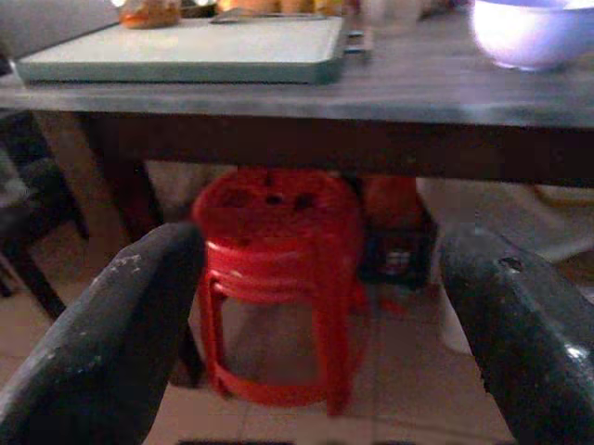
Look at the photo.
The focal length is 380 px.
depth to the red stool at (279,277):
53.2cm
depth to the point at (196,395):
79.7cm
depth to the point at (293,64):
34.1cm
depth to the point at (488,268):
7.6cm
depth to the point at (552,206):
84.6cm
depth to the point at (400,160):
36.4cm
